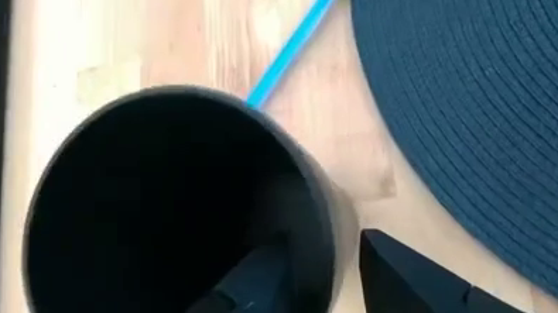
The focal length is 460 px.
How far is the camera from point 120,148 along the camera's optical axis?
0.132 m

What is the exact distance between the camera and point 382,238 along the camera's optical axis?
0.099 meters

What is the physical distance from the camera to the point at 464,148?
0.205 meters

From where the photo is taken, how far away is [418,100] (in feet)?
0.710

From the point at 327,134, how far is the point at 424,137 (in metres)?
0.048

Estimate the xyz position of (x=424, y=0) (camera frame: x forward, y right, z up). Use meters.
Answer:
(0.226, 0.072, 0.077)

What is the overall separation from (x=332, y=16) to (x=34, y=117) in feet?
0.685

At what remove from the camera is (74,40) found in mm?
311

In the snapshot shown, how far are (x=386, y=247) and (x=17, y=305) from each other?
0.270 metres

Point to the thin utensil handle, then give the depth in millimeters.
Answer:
(315, 13), 245 millimeters

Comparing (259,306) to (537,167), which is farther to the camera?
(537,167)

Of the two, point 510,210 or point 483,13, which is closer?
point 510,210

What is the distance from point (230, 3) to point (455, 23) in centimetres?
12.8

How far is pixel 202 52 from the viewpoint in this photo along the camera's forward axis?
0.891ft

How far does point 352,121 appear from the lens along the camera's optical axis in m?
0.230

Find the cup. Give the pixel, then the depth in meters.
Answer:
[170,224], 0.163 meters

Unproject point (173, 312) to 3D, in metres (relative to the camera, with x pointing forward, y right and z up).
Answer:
(0.153, -0.036, -0.053)

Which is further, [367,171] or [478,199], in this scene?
[367,171]

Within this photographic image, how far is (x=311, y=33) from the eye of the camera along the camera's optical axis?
0.247m
